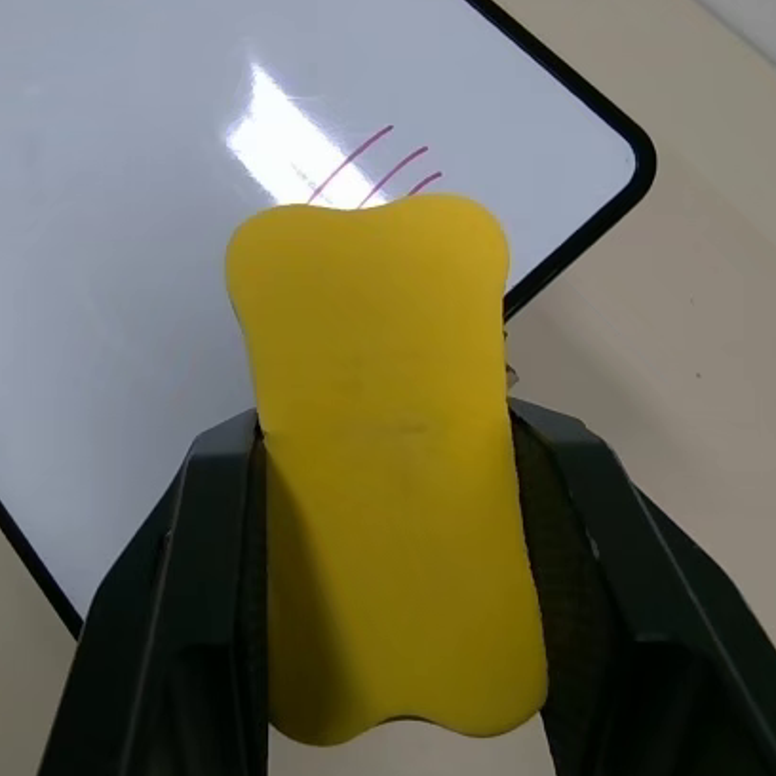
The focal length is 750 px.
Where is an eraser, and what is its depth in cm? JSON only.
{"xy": [388, 463], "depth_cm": 8.8}
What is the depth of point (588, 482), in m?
0.08
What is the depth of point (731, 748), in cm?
5.9
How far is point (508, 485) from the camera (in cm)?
8.7
